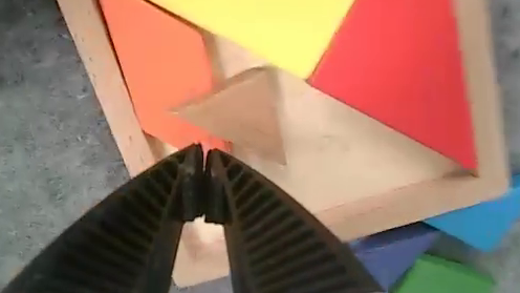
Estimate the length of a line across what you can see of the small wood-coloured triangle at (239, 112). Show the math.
Real span ~ 2.5 cm
Edges: (227, 140), (260, 67)
Span in the image = sqrt((260 - 227)**2 + (140 - 67)**2) = 80 px
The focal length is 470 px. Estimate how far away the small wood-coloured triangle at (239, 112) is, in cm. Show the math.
Distance from the camera = focal length * real span / span in the image = 470 * 2.5 / 80 = 14.7 cm
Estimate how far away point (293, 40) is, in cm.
14.1
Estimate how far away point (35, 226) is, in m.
0.17
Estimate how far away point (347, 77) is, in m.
0.15
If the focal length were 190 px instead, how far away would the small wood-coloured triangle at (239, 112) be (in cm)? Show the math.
Distance from the camera = focal length * real span / span in the image = 190 * 2.5 / 80 = 5.9 cm
